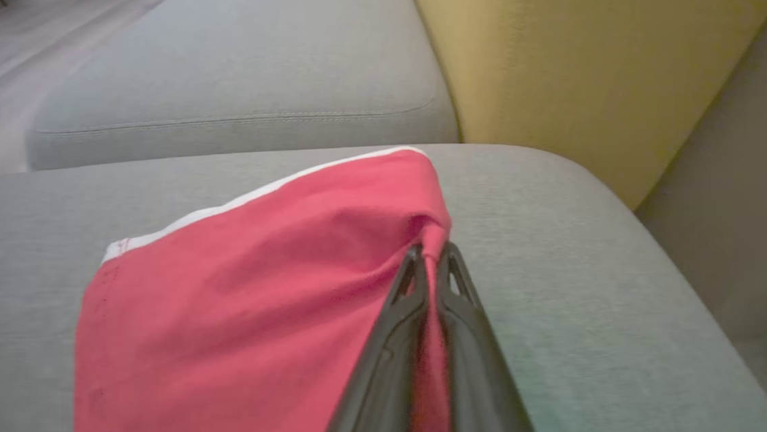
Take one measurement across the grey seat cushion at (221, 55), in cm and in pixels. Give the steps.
True span ≈ 49.3 cm
Edge pixels: (86, 65), (428, 42)
Apparent span = √((428 − 86)² + (65 − 42)²) = 343 px
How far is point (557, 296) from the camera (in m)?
0.200
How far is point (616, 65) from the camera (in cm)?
35.4
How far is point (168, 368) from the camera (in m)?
0.114
